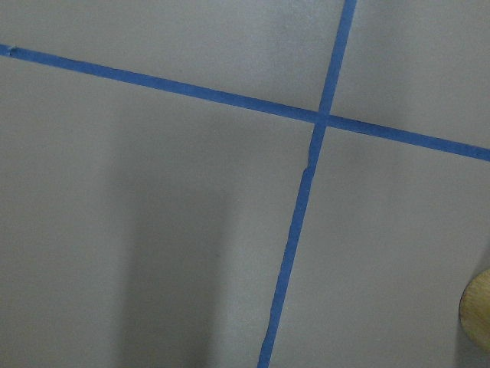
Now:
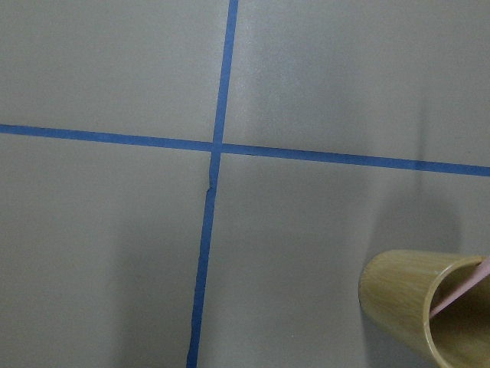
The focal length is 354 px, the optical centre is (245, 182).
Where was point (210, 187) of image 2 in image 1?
[308, 165]
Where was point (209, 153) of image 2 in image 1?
[312, 125]
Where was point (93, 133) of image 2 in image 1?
[177, 83]
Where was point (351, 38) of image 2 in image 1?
out of view
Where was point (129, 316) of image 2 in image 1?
[204, 293]
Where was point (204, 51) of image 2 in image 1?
out of view
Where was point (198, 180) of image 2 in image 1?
[295, 156]
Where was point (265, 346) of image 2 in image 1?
[346, 343]
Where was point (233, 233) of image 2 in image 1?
[327, 221]
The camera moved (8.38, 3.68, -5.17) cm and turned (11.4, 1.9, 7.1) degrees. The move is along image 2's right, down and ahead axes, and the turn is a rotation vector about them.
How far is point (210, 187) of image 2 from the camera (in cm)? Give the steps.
Same point in image 1: (308, 165)
Lens distortion: small
With the camera's turn undone = (308, 165) rotated by (-11.4, -1.9, -7.1) degrees = (298, 229)
Shift in x = 298 - 210 = 88 px
Pixels from centre = 298 - 245 = 53 px
Depth = (focal length * move right - pixels from centre * move ahead) / shift = (354 * 8.38 - 53 * (-5.17)) / 88 = (2966.52 - (-274.01)) / 88 = 3240.53 / 88 = 36.8 cm
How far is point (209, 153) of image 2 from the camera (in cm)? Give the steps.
Same point in image 1: (312, 125)
Lens distortion: small
With the camera's turn undone = (312, 125) rotated by (-11.4, -1.9, -7.1) degrees = (296, 189)
Shift in x = 296 - 209 = 87 px
Pixels from centre = 296 - 245 = 51 px
Depth = (focal length * move right - pixels from centre * move ahead) / shift = (354 * 8.38 - 51 * (-5.17)) / 87 = (2966.52 - (-263.67)) / 87 = 3230.19 / 87 = 37.1 cm
